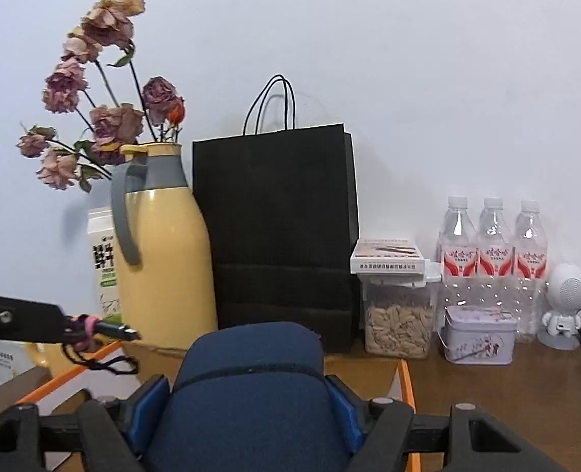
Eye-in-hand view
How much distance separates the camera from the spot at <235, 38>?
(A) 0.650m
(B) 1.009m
(A)

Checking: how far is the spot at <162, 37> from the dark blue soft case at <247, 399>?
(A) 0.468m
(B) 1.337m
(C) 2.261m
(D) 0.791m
(D)

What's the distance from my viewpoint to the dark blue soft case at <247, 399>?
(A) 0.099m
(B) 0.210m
(A)

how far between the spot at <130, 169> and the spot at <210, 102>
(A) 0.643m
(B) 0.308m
(B)

